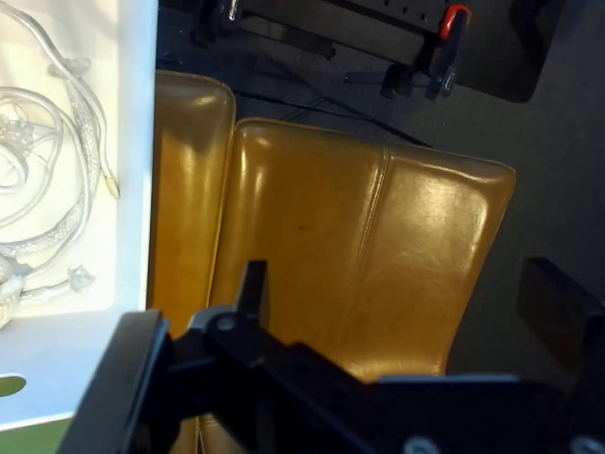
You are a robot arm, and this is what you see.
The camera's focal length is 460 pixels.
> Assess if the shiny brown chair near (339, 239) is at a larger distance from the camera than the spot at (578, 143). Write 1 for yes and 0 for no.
0
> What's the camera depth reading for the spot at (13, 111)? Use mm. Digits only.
440
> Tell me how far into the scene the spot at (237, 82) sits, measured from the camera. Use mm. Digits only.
1190
